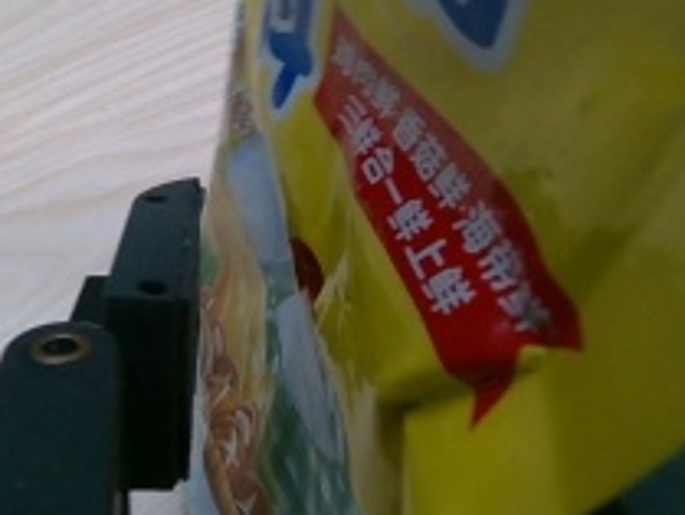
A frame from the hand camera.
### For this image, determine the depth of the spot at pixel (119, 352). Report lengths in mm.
Estimated at 76 millimetres.

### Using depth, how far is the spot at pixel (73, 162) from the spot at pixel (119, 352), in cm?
Just about 16.7 centimetres.

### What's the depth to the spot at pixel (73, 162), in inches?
About 8.8 inches from the camera.

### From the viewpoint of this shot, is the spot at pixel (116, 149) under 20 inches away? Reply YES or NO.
YES

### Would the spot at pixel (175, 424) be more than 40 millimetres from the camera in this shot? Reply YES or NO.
YES

